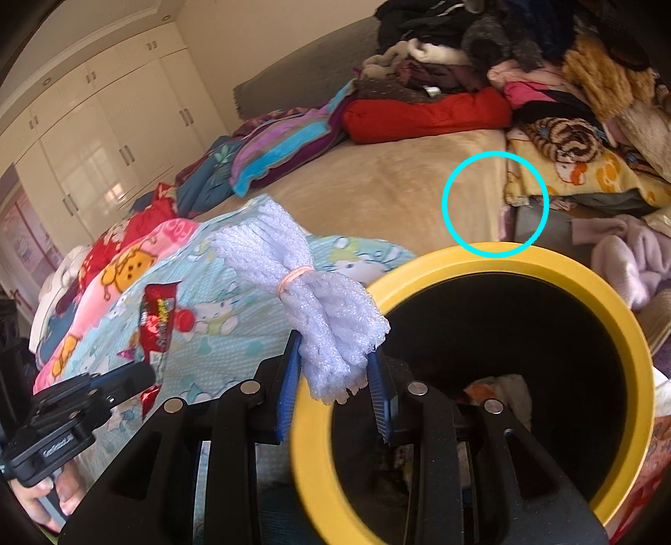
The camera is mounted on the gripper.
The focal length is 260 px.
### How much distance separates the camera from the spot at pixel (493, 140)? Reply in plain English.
Maybe 514 millimetres.

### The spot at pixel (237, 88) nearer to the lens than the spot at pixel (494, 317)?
no

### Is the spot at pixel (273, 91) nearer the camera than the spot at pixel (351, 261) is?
no

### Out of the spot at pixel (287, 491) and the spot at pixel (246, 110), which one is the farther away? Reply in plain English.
I think the spot at pixel (246, 110).

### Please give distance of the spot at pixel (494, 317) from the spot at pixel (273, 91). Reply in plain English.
Close to 2010 millimetres.

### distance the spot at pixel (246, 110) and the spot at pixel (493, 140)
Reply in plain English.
Just about 2058 millimetres.

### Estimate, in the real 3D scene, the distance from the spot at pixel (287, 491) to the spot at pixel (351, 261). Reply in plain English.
Estimated: 246 millimetres.

